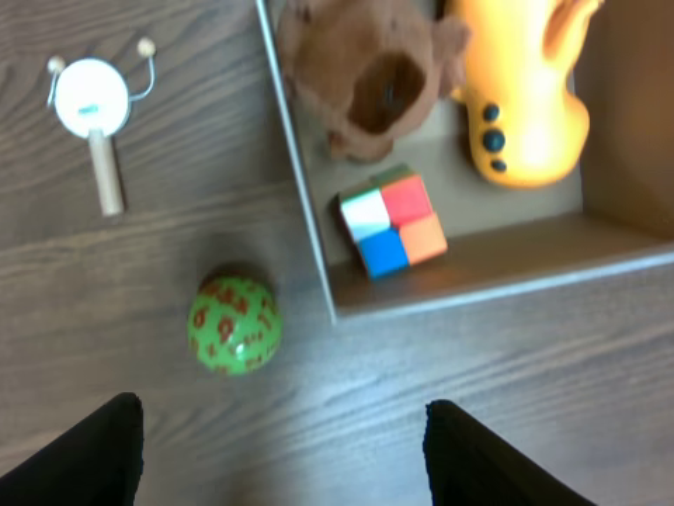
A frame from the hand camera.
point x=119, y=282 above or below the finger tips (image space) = above
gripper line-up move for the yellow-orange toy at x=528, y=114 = 12.7 cm to the right; 3.3 cm up
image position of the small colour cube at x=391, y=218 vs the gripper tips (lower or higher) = higher
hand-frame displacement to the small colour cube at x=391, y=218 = 6.1 cm to the right; 2.8 cm down; 18.3 cm forward
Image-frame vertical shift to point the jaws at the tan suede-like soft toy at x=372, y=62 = up
